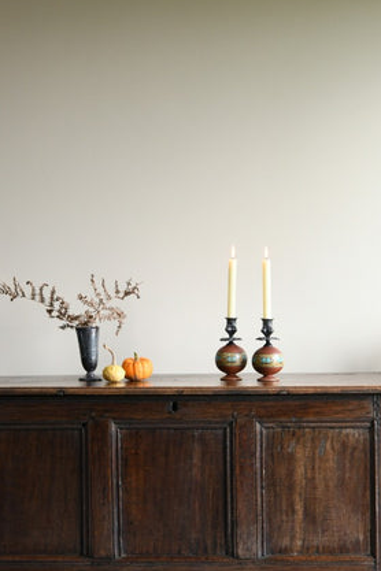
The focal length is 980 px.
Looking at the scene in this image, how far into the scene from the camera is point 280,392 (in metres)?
3.20

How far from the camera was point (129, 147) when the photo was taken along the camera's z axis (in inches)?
155

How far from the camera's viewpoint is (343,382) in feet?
10.8

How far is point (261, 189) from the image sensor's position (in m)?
3.92

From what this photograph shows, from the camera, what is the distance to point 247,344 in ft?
12.7

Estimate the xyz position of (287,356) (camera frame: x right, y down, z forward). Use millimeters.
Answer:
(384, 283, 3888)

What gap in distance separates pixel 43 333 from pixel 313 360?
3.56 ft

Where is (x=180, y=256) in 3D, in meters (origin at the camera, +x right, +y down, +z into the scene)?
(-0.04, -0.11, 3.92)

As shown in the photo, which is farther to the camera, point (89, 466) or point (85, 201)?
point (85, 201)

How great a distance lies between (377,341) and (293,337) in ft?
1.09

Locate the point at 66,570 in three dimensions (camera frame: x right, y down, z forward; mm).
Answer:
(-412, 947, 3235)

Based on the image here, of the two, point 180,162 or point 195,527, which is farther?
point 180,162

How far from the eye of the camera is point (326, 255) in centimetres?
390

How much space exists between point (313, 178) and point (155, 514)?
4.90 ft

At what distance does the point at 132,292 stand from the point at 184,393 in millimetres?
574

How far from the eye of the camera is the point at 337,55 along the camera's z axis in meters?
3.93

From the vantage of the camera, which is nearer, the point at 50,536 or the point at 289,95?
the point at 50,536

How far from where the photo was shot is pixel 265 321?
3433 mm

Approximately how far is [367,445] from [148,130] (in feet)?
5.11

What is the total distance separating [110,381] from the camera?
3.40 metres

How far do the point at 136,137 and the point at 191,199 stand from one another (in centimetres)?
33
